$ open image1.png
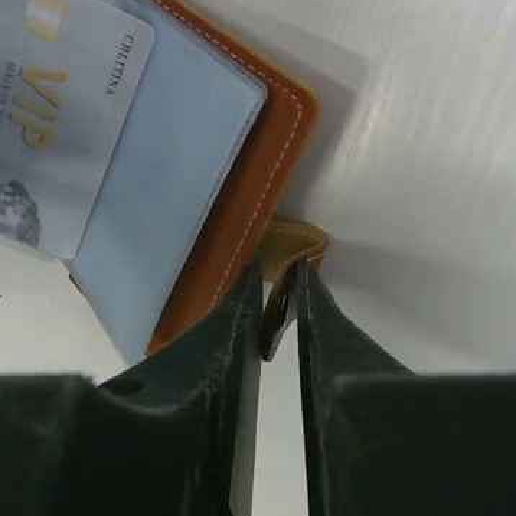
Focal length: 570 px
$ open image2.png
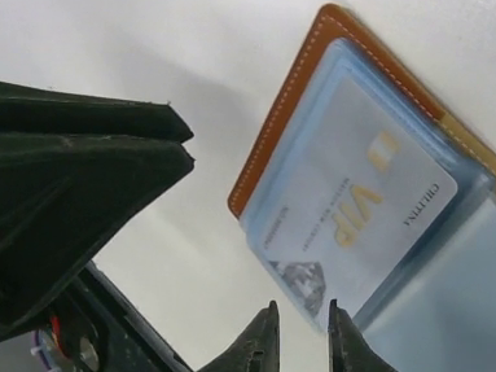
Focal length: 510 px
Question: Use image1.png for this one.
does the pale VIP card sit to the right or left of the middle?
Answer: left

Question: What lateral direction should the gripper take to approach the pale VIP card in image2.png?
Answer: right

